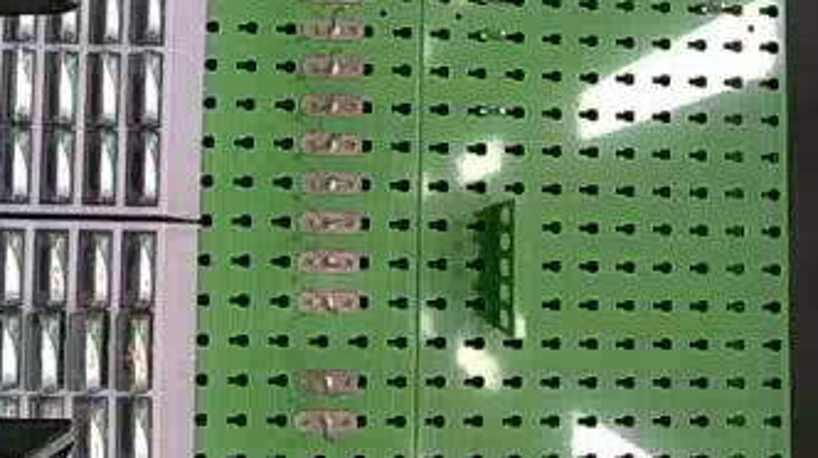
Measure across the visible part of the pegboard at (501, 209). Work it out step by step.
Real span ~ 75.2 cm
Opposite edges: (206, 211), (783, 209)
Apparent span = sqrt((783 - 206)**2 + (211 - 209)**2) = 577 px
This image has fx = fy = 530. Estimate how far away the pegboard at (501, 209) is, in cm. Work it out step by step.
Distance = focal length * real span / apparent span = 530 * 75.2 / 577 = 69.1 cm
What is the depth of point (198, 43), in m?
0.64
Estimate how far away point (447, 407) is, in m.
0.67
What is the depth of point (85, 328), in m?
0.49
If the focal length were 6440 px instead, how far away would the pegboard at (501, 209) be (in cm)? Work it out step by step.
Distance = focal length * real span / apparent span = 6440 * 75.2 / 577 = 839.3 cm
